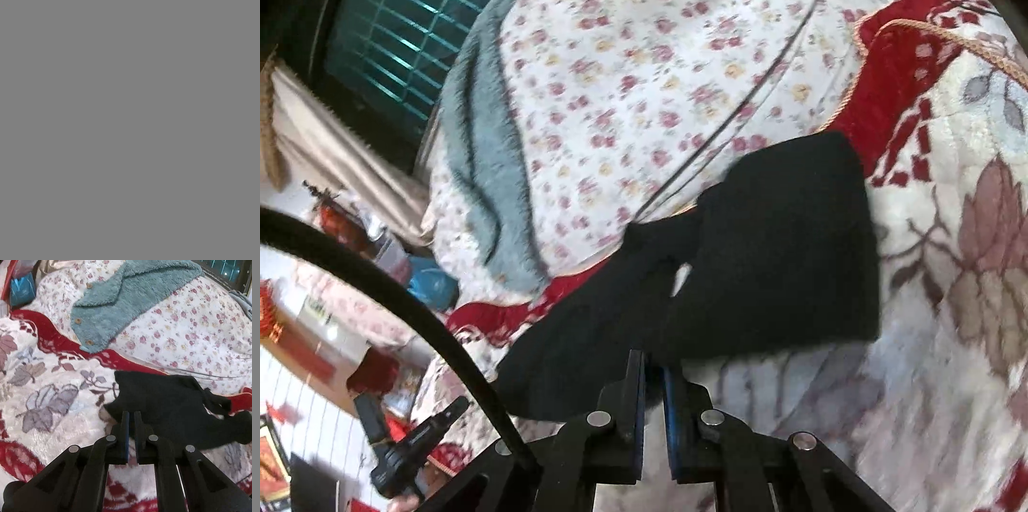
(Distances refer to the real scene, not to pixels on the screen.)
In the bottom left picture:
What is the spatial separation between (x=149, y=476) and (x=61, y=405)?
0.644 ft

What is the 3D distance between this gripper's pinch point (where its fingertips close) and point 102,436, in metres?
0.090

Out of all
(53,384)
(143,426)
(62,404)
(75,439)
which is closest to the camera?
(143,426)

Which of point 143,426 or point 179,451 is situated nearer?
point 179,451

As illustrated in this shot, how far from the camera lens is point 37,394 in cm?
20.9

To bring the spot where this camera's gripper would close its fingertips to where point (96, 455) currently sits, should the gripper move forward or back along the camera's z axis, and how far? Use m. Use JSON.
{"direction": "back", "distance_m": 0.069}

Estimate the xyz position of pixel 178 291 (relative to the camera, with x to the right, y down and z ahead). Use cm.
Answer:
(21.7, -40.3, 34.9)

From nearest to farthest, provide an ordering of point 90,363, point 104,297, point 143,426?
1. point 143,426
2. point 90,363
3. point 104,297

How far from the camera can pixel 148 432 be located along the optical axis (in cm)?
8.5

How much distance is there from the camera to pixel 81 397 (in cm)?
23.4

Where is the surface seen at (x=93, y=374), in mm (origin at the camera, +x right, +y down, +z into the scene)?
(-85, -29, 297)

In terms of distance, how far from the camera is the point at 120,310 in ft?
1.263

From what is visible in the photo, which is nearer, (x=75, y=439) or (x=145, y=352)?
(x=75, y=439)

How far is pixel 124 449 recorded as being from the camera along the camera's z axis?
7.0cm

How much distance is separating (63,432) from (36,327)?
0.424 metres

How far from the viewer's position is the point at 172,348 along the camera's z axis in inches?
16.57

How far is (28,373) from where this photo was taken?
0.803 ft

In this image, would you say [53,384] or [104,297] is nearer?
[53,384]

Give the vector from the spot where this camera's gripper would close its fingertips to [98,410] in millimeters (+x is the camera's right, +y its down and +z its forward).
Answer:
(-59, 12, 93)

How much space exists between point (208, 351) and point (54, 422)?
0.584 metres

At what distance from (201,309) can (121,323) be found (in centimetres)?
36.2

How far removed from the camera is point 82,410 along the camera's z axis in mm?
214

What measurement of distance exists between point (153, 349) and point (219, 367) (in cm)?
32.7

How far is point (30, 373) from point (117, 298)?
40.7 centimetres

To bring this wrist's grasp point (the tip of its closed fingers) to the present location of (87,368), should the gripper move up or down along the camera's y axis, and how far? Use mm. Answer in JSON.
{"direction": "up", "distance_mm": 79}

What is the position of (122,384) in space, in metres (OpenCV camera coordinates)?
(-0.010, -0.004, 0.294)

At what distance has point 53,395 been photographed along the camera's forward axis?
211 mm
